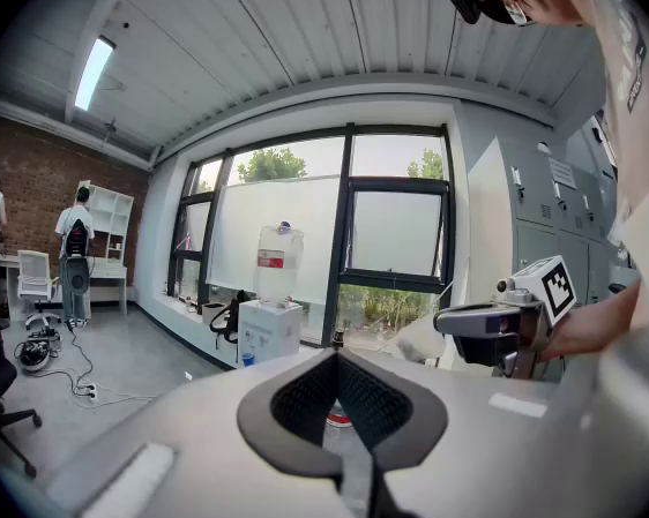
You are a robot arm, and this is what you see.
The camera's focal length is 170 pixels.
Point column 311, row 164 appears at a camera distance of 1.75 m.
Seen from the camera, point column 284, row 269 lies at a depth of 1.00 m.
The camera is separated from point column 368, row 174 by 1.54 m.
